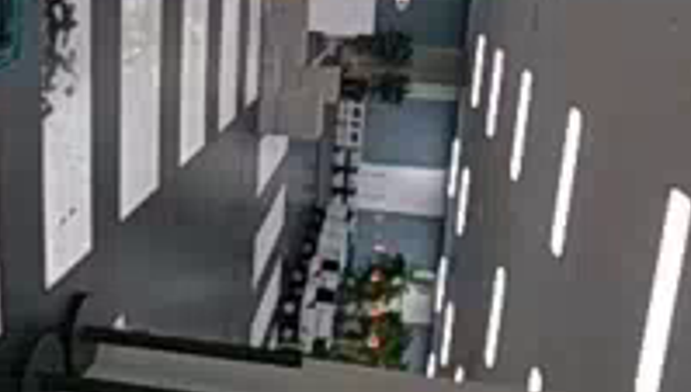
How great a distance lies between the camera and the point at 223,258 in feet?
18.82

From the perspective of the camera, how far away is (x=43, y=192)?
2.46 metres

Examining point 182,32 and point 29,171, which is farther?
point 182,32

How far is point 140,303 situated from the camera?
3.70m

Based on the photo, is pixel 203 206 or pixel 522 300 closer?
pixel 203 206

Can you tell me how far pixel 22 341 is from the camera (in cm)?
241.8

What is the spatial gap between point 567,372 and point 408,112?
6907 mm

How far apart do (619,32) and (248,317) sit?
402.6 centimetres

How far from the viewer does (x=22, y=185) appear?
7.547 ft

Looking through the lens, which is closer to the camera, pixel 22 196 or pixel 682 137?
pixel 22 196

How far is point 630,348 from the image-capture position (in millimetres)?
4793

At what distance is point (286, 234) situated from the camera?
30.978ft

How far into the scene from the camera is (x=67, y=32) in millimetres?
2499

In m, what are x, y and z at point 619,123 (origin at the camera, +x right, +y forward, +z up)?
(1.818, 5.320, 0.504)

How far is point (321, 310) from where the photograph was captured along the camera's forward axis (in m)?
10.03

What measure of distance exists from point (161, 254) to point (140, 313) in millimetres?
382

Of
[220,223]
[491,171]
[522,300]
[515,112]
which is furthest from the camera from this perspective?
[491,171]

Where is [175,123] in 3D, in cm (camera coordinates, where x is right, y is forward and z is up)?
(-93.3, 400.9, 39.7)

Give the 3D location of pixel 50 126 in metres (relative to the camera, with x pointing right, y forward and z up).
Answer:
(-1.004, 2.443, 0.234)

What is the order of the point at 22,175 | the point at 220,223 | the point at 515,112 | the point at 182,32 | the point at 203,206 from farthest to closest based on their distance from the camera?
1. the point at 515,112
2. the point at 220,223
3. the point at 203,206
4. the point at 182,32
5. the point at 22,175

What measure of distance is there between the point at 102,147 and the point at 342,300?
807.0cm

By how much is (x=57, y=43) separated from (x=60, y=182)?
0.50 meters

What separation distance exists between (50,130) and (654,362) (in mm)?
3404
